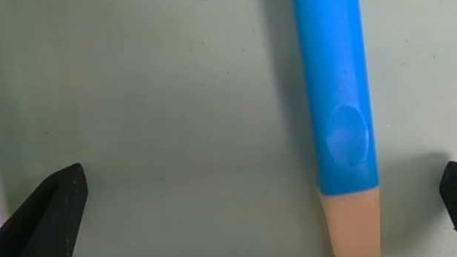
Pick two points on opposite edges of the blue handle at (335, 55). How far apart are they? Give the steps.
True span ≈ 1.4 cm
Edge pixels: (302, 59), (364, 52)
Span in the image = sqrt((364 - 302)^2 + (59 - 52)^2) = 62 px
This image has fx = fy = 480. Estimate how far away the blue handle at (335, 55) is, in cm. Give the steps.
Depth = focal length * true span / span in the image = 480 * 1.4 / 62 = 10.8 cm
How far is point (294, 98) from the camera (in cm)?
12.6
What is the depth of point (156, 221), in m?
0.13
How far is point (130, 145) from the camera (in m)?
0.13
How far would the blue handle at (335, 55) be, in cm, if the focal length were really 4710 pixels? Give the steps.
Depth = focal length * true span / span in the image = 4710 * 1.4 / 62 = 106.4 cm
